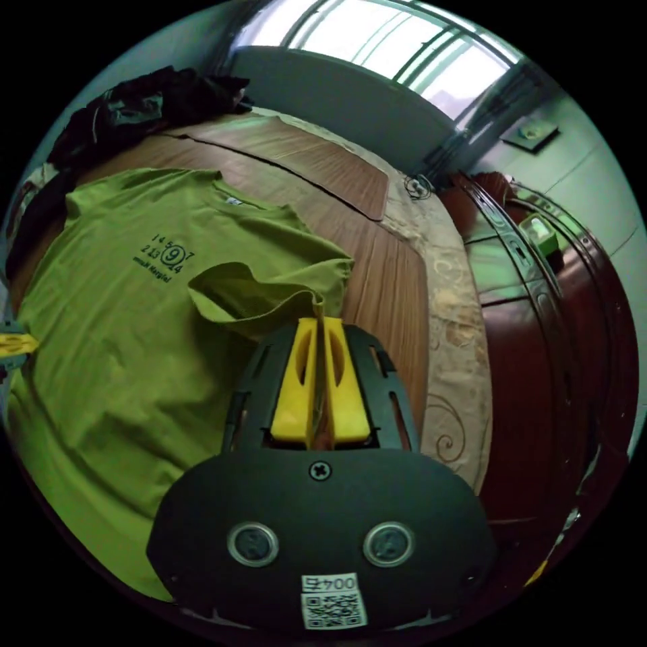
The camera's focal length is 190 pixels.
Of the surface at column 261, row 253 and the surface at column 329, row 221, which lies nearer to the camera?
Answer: the surface at column 261, row 253
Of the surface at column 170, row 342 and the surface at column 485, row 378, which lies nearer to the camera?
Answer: the surface at column 170, row 342
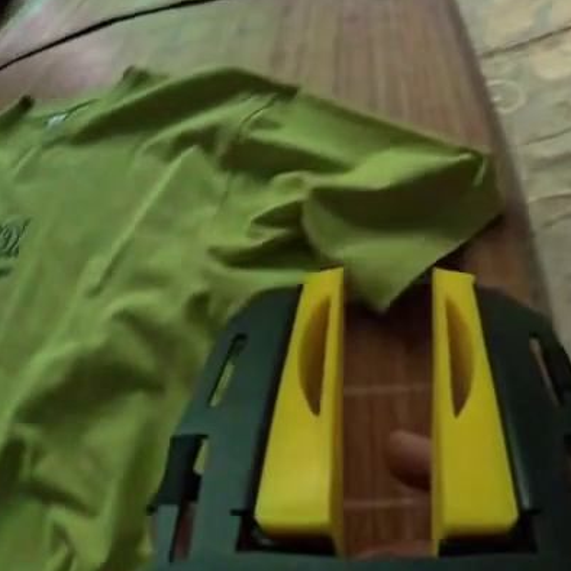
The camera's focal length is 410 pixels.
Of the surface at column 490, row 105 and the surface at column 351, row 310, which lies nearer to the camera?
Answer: the surface at column 351, row 310
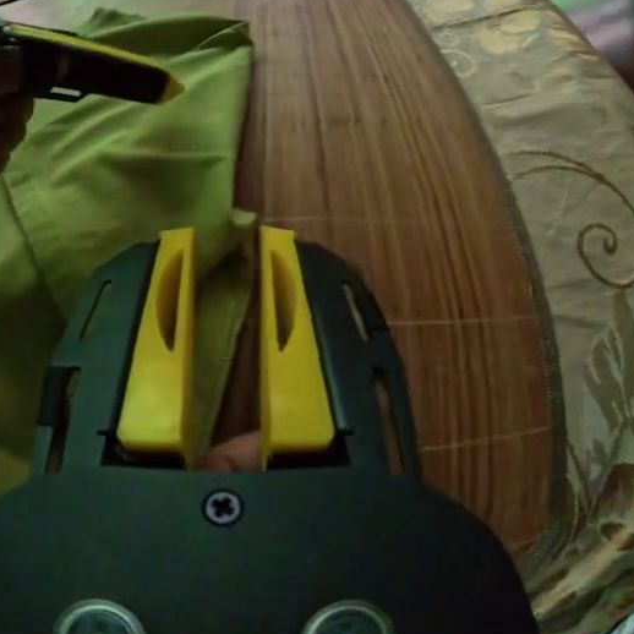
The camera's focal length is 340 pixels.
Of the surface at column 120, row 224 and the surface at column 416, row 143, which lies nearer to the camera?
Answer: the surface at column 120, row 224
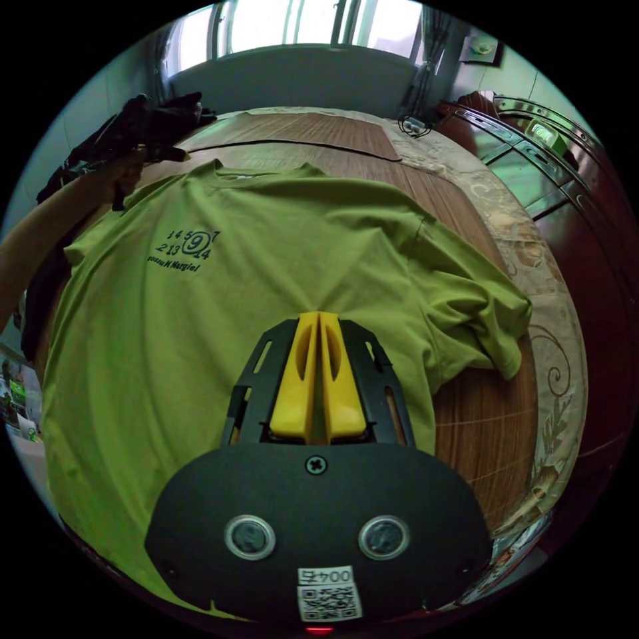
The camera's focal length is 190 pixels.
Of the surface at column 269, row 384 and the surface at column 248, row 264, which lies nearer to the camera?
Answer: the surface at column 269, row 384
